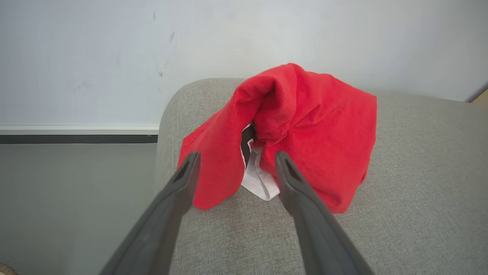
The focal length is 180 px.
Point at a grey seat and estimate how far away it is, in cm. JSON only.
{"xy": [414, 220], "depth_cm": 18.9}
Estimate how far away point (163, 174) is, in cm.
22.5
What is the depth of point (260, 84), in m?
0.123
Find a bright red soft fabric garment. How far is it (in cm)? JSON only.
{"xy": [312, 114], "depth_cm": 15.2}
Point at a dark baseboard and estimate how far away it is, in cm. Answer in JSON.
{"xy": [126, 138], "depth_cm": 56.9}
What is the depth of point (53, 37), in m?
0.339
